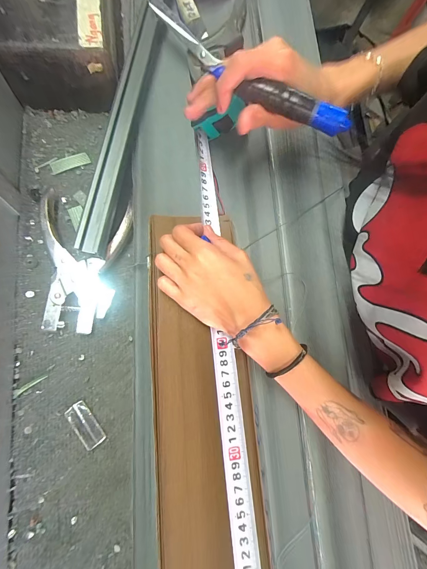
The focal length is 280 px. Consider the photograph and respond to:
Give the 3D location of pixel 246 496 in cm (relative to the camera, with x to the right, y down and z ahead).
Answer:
(3.0, 18.8, 24.6)

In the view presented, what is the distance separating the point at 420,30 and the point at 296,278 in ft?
0.910

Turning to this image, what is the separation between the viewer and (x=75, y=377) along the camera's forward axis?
283mm

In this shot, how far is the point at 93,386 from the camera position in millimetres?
285

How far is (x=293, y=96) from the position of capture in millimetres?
228

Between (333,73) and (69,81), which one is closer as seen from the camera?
(333,73)

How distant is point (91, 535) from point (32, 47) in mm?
473

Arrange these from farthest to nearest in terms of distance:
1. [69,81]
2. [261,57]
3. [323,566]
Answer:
[69,81]
[323,566]
[261,57]

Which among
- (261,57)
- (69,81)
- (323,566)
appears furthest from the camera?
(69,81)

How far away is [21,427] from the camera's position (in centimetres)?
26.7

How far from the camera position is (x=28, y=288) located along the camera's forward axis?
0.296 metres

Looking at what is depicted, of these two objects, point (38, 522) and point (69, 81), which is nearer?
point (38, 522)

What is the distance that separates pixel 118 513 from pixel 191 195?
337 mm

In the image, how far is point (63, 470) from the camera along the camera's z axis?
0.867 feet

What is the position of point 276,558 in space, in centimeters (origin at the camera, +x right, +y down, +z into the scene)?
(5.4, 23.7, 23.8)

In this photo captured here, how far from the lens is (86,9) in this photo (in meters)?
0.293

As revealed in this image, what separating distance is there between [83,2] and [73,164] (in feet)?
0.530

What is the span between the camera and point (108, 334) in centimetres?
29.9

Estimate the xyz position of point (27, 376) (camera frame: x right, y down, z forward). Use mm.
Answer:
(-186, 92, 277)

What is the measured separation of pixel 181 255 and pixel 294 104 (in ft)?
0.520

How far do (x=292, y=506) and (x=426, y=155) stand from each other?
11.84 inches

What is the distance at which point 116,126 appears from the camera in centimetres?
30.4

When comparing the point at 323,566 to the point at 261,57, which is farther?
the point at 323,566
